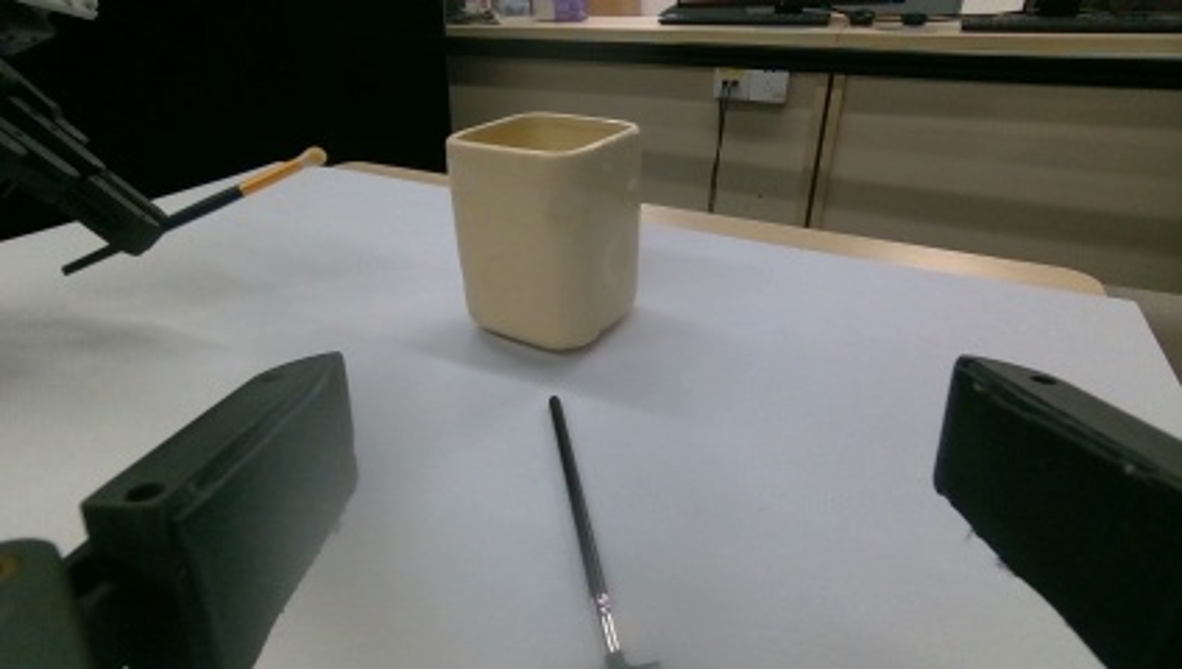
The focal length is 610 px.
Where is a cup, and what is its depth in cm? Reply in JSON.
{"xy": [545, 168], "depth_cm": 27.5}
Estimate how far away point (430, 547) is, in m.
0.22
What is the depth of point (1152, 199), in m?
1.19
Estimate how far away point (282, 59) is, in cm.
110.4
